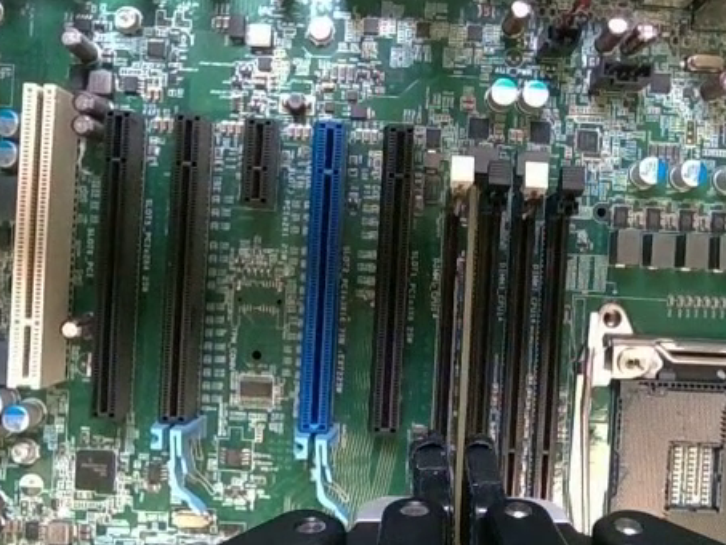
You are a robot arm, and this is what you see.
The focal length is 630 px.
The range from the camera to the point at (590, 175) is 189 millimetres.
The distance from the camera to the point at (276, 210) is 194 millimetres.
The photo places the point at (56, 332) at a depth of 188 millimetres.
